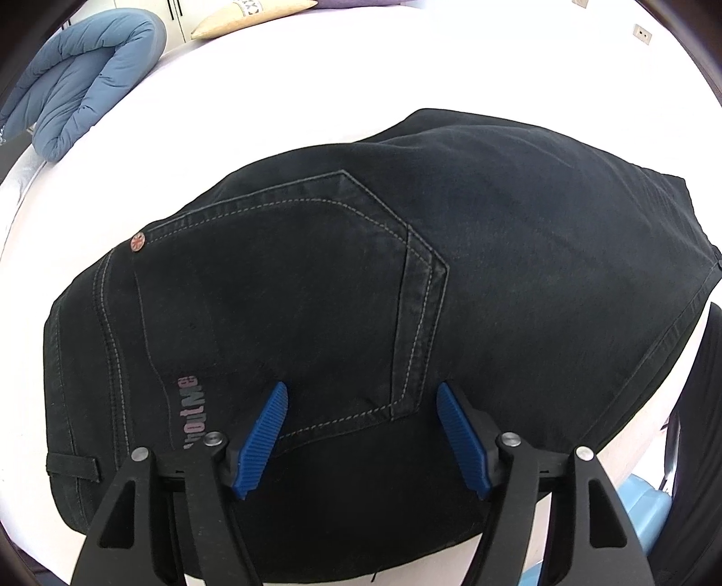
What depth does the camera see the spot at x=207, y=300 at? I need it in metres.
0.12 metres.
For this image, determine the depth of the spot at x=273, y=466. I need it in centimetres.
11 centimetres.
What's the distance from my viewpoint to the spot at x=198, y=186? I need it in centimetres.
17 centimetres.
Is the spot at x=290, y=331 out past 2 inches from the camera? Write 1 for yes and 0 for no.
1
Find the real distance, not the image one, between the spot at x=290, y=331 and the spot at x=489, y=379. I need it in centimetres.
10 centimetres.
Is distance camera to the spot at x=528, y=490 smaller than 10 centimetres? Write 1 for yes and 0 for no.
1
